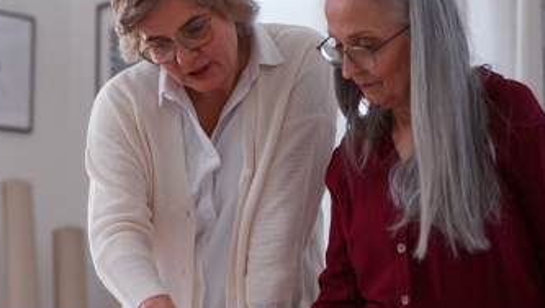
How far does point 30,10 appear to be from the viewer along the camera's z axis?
16.6 ft

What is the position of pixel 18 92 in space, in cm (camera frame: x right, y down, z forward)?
(-111, -27, 496)

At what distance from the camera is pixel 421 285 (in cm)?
180

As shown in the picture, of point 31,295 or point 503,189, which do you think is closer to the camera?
point 503,189

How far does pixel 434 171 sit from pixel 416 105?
0.35ft

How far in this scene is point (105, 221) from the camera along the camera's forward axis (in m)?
2.22

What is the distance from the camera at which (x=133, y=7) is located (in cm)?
216

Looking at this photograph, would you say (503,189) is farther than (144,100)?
No

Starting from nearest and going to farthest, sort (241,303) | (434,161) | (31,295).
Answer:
1. (434,161)
2. (241,303)
3. (31,295)

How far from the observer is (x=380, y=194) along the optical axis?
189 centimetres

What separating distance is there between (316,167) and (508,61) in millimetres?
1248

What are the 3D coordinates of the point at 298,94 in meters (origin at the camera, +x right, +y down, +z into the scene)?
(0.05, -0.12, 2.33)

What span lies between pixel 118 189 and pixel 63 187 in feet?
9.46

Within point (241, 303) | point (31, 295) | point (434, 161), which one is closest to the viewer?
point (434, 161)

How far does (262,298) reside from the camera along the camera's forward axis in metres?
2.17

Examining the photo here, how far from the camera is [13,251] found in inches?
184

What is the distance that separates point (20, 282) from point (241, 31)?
2.61 m

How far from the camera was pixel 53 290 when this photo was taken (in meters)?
4.93

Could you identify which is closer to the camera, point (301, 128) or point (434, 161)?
point (434, 161)

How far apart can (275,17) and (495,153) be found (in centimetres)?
255

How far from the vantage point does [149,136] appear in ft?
7.56

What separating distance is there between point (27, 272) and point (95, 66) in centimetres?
97

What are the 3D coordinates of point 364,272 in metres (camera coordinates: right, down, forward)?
(0.15, 0.20, 1.89)
